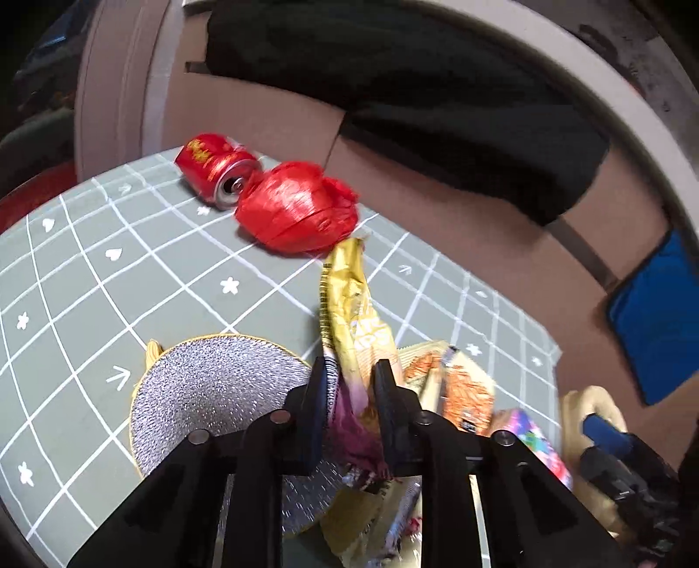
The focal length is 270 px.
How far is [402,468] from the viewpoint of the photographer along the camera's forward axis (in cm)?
6.3

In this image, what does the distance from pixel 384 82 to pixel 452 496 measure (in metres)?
0.348

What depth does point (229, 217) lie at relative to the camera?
221mm

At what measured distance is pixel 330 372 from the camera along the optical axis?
0.108 meters

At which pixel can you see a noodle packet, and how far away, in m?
[459,385], 0.176 m

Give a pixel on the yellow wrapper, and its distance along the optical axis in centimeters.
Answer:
[347,306], 10.8 centimeters

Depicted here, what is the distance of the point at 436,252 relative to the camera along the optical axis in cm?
32.6

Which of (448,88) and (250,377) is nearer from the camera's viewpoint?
(250,377)

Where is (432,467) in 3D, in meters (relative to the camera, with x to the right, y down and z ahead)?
(0.021, 0.044, 0.056)

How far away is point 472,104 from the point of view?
0.216m

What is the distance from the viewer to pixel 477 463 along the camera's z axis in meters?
0.062

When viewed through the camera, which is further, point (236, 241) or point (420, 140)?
point (420, 140)

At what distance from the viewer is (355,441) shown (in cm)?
9.4

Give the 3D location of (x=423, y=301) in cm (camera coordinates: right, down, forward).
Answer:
(6.8, 0.6, 24.5)

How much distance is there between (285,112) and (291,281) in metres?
0.295

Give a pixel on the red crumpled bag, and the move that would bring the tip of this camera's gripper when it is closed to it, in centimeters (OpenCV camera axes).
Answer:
(297, 214), offset (-3.8, -9.3, 5.5)

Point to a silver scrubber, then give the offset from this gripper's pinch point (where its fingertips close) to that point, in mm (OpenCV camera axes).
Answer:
[218, 393], offset (-62, 11, -21)

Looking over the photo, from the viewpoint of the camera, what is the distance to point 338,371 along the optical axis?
108mm

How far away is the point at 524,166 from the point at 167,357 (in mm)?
328

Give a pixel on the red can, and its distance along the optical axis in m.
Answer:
[214,168], 0.194 m

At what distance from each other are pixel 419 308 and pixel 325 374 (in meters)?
0.151

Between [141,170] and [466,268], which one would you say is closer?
[141,170]

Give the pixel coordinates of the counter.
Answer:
[88, 284]
